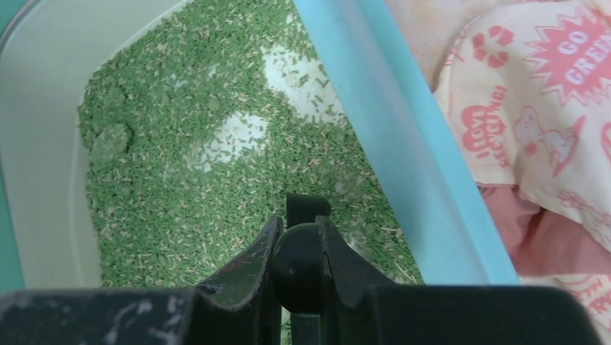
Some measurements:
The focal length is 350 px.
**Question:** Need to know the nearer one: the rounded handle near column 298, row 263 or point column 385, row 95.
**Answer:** The rounded handle near column 298, row 263 is closest.

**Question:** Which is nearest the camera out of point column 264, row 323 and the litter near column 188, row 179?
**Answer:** The nearer one is point column 264, row 323.

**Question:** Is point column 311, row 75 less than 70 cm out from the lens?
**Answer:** yep

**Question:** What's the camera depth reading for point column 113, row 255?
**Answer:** About 33.3 cm.

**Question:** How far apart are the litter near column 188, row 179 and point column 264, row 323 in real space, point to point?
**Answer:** Somewhere around 28.6 cm.

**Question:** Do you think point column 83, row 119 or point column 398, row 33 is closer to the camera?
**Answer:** The closer one is point column 398, row 33.

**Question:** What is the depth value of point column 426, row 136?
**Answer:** 18.4 cm.

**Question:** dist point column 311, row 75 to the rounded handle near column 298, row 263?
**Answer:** Looks like 23.9 cm.

